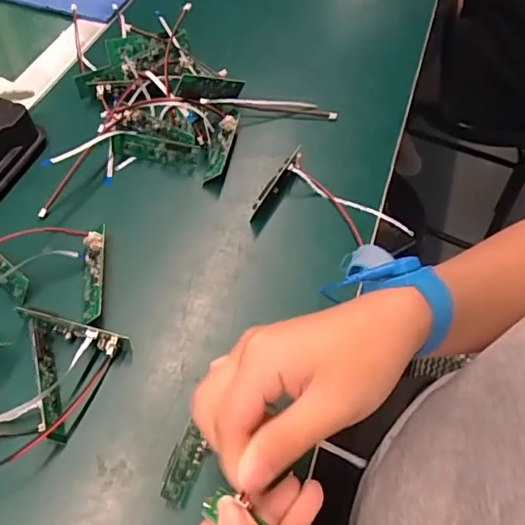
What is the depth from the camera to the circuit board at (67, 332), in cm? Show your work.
Edges: (19, 307), (124, 349)
Physical span parallel to the image plane ≈ 7.7 cm
Span in the image = √((124 − 19)² + (349 − 307)²) = 113 px
Focal length ≈ 500 px
Distance = focal length × physical span ÷ span in the image = 500 × 7.7 ÷ 113 = 34.1 cm
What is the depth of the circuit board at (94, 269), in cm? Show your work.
Edges: (94, 230), (93, 324)
Physical span parallel to the image plane ≈ 7.0 cm
Span in the image = √((94 − 93)² + (324 − 230)²) = 94 px
Distance = focal length × physical span ÷ span in the image = 500 × 7.0 ÷ 94 = 37.2 cm
